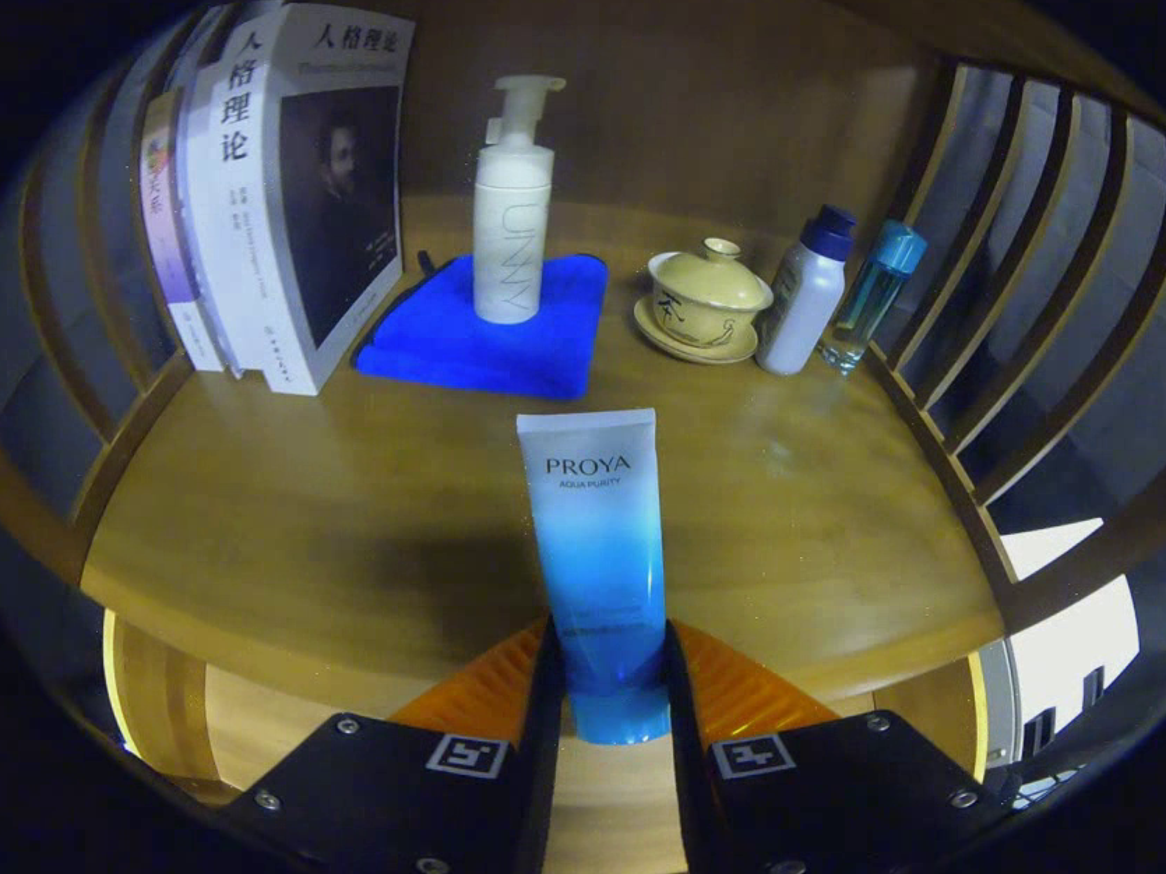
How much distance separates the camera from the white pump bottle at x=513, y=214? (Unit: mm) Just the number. 213
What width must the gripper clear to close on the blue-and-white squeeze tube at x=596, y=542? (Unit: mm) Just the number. 33
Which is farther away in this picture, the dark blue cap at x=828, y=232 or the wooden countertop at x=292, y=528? dark blue cap
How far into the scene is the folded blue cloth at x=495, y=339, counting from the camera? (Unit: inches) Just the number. 9.9
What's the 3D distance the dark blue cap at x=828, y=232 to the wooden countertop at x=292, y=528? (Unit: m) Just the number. 0.330
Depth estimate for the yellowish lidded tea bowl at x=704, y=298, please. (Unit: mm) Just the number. 247
